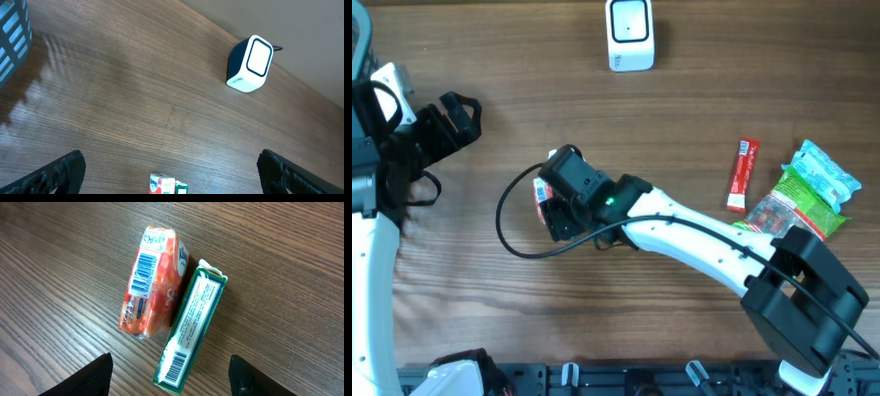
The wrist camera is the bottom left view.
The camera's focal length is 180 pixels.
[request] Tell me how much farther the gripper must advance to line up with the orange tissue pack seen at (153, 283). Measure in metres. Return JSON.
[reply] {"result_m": 0.04}
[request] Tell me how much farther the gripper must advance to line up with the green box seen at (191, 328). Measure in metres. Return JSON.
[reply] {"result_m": 0.04}
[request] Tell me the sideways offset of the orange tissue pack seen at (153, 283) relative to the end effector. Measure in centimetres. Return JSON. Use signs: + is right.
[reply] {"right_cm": -1}
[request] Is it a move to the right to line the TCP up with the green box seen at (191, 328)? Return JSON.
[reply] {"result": true}
